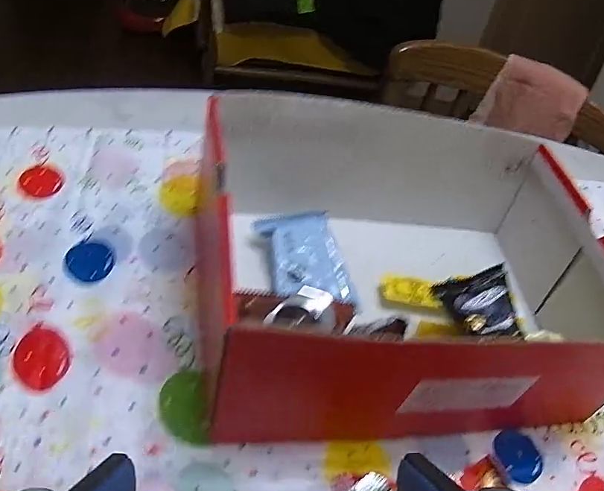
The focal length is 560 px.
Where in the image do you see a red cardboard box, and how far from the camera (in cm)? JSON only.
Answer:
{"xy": [371, 390], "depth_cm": 27.5}

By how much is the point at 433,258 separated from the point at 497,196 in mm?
88

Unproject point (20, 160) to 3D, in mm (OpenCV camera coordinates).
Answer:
(-251, -84, 456)

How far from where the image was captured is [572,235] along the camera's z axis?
403 mm

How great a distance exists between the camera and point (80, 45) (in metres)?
2.27

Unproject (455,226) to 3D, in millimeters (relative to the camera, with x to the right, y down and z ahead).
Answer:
(141, -20, 504)

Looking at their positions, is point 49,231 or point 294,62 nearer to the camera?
point 49,231

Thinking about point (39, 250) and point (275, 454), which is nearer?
point (275, 454)

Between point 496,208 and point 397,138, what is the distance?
0.13m

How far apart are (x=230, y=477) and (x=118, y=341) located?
116 mm

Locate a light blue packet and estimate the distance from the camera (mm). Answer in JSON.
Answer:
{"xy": [307, 255], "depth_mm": 408}

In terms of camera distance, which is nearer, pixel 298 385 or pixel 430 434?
pixel 298 385

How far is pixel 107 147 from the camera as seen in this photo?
19.26 inches

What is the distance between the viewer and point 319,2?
72.75 inches

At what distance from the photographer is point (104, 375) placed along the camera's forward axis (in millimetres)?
317

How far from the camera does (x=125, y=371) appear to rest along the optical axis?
0.32m

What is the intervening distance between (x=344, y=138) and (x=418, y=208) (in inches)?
4.00

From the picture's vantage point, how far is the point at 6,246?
37.8 centimetres

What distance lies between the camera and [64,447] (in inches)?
10.87

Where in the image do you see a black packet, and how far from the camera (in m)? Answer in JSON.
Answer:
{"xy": [479, 300], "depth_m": 0.356}
